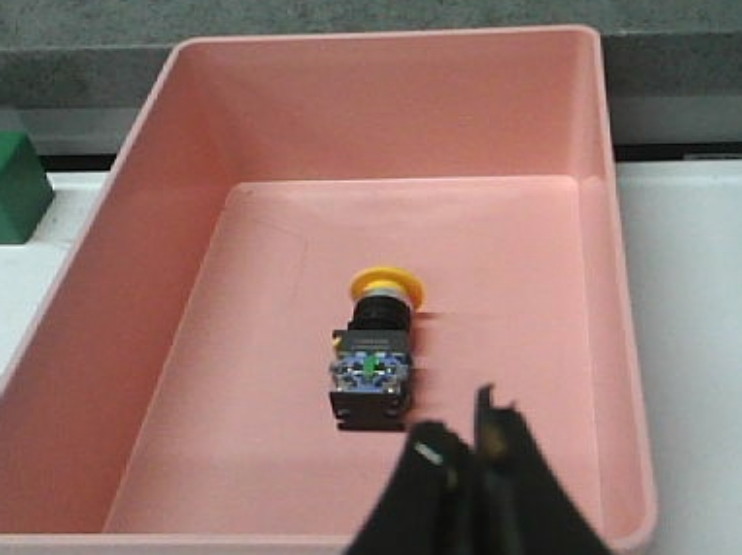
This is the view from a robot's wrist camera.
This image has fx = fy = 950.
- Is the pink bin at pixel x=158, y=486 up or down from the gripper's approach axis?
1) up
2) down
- 2
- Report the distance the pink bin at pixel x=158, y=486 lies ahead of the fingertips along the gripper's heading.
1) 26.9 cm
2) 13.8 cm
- 1
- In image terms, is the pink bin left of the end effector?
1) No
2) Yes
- 2
